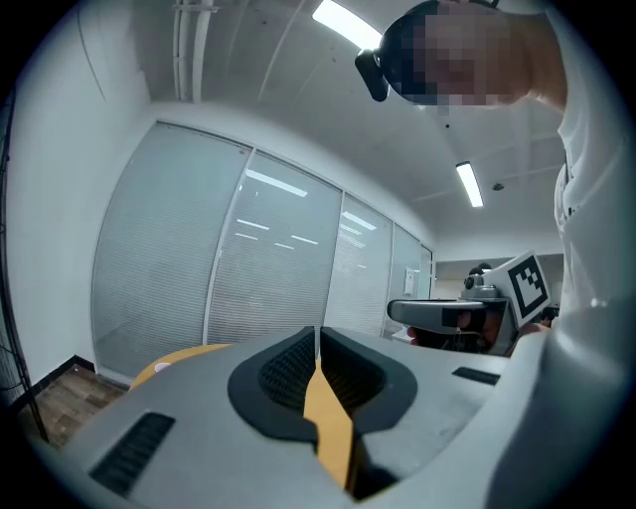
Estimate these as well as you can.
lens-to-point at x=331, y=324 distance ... 1.53 metres
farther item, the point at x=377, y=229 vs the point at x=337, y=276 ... the point at x=377, y=229
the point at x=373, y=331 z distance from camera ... 1.88 metres
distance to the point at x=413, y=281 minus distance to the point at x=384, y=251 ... 0.47 metres
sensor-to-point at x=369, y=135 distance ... 1.91 metres
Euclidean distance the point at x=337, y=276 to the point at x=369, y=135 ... 2.20 metres
